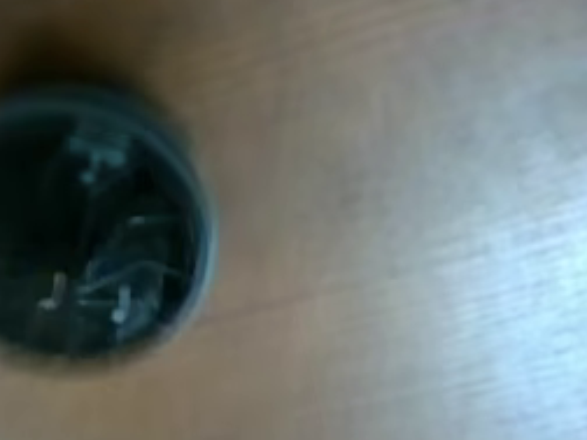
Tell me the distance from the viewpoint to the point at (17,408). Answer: The point at (17,408) sits about 16 centimeters away.
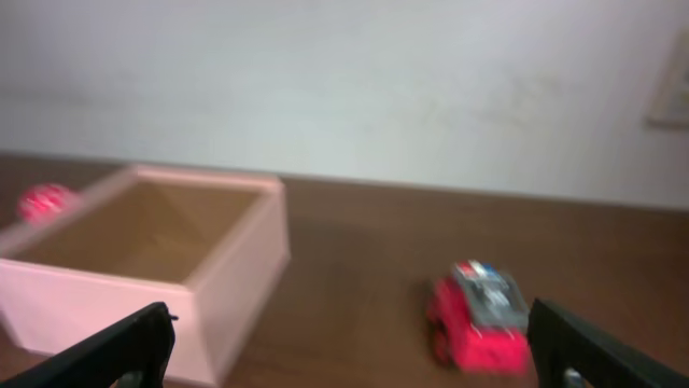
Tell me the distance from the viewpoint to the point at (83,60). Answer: The point at (83,60) sits about 65 centimeters away.
